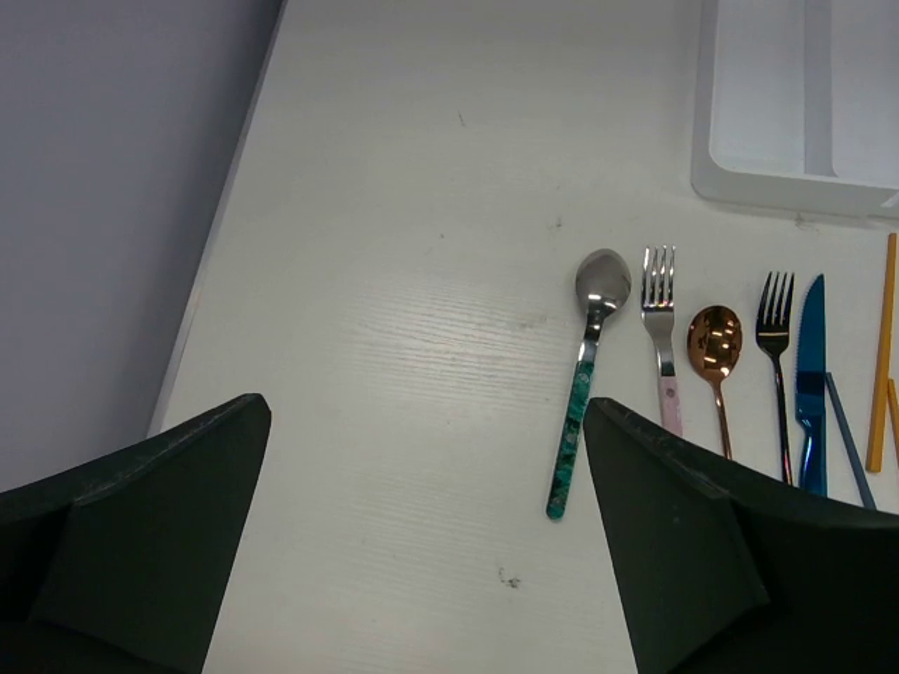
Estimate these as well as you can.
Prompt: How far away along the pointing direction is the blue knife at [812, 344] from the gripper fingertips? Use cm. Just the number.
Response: 17

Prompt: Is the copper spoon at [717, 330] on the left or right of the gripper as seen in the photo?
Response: right

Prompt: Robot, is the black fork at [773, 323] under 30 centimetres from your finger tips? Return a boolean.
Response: False

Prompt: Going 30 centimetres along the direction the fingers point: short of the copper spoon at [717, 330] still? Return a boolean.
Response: False

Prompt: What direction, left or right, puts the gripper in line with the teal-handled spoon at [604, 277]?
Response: right

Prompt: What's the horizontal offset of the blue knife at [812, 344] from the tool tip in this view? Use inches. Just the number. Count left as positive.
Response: -11

